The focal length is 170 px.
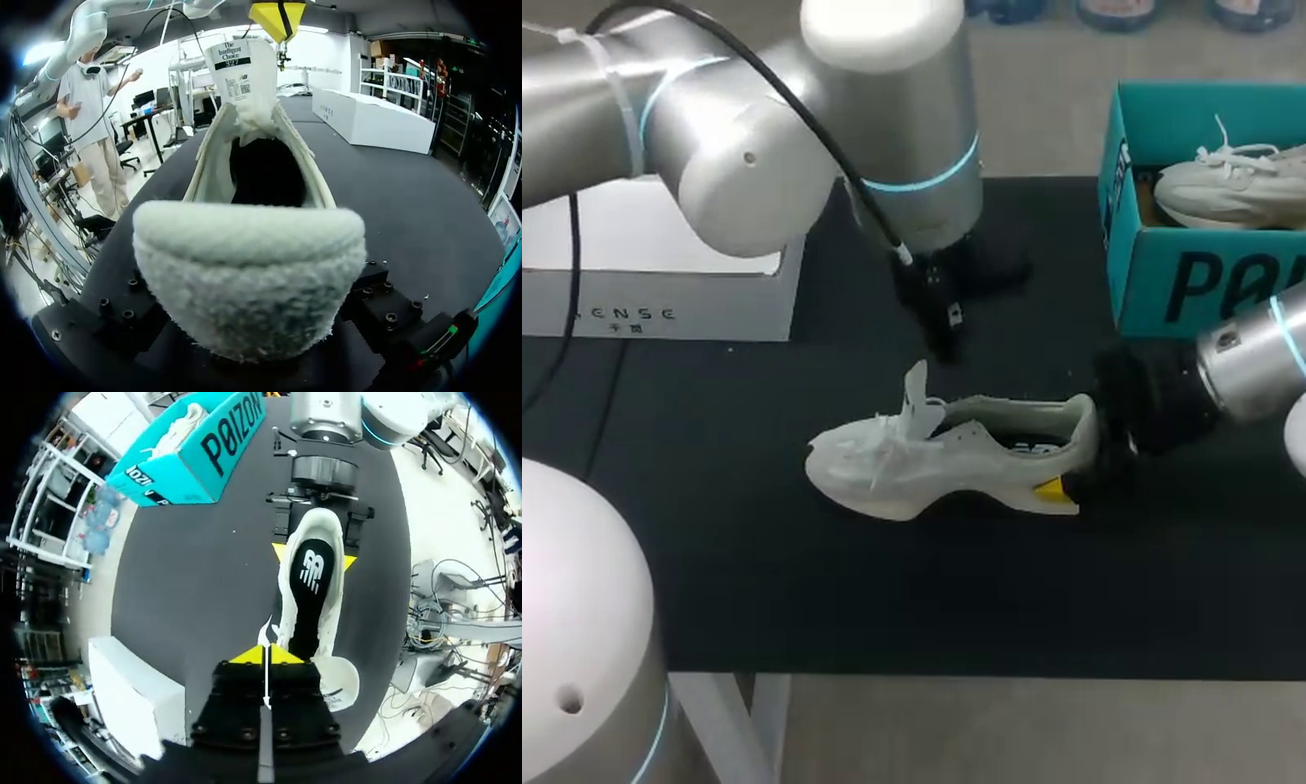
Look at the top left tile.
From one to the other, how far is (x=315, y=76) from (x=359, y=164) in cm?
438.7

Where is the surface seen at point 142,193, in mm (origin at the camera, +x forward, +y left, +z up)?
(228, 192, -2)

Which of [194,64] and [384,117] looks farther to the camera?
[194,64]

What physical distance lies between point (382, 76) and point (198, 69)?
4.101 m

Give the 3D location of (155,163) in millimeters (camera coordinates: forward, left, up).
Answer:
(2124, 1545, 418)

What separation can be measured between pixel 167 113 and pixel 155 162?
0.726m

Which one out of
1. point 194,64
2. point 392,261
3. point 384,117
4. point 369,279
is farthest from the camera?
point 194,64

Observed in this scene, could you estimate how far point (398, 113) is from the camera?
27.0cm

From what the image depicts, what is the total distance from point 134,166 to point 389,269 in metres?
2.757

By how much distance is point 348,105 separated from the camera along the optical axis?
1.038ft

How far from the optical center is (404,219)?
0.513 feet

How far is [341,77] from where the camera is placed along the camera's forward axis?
341.4 centimetres

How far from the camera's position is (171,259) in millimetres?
36

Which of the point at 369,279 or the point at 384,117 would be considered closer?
the point at 369,279

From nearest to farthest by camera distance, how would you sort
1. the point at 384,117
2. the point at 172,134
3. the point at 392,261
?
the point at 392,261, the point at 384,117, the point at 172,134

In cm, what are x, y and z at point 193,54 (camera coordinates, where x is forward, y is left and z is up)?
(128.2, 73.1, 146.6)

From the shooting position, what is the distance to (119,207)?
108.2 cm

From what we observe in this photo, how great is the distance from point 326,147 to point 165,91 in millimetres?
2209

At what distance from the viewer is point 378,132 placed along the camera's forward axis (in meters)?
0.307

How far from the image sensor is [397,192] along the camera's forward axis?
0.643 feet

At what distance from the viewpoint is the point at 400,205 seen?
0.176 metres

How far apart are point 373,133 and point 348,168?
15.4 centimetres
